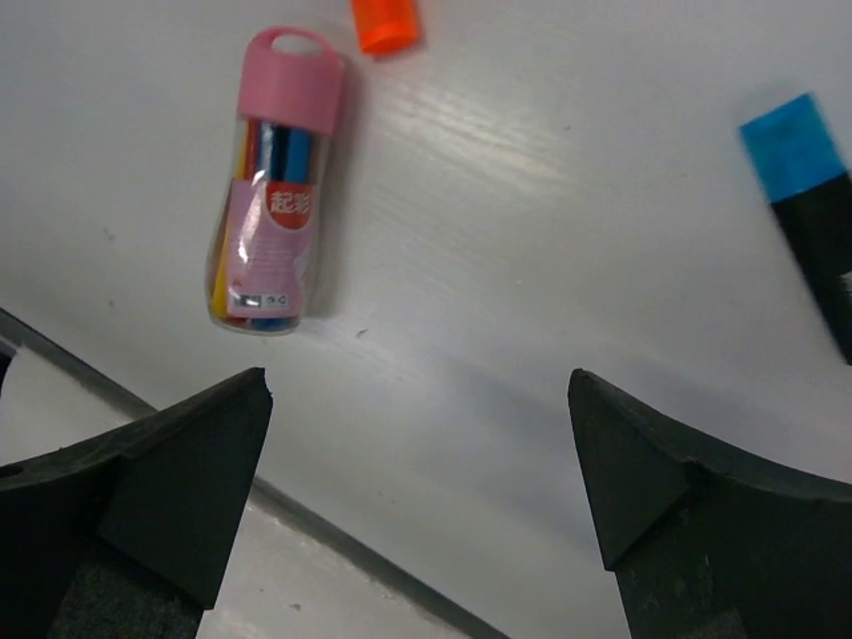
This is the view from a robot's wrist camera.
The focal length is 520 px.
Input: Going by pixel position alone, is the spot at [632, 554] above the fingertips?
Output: no
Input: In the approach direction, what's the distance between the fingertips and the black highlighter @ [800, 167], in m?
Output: 0.083 m
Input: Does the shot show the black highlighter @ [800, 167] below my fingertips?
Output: no
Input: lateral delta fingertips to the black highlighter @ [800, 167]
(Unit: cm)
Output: right 13.8 cm
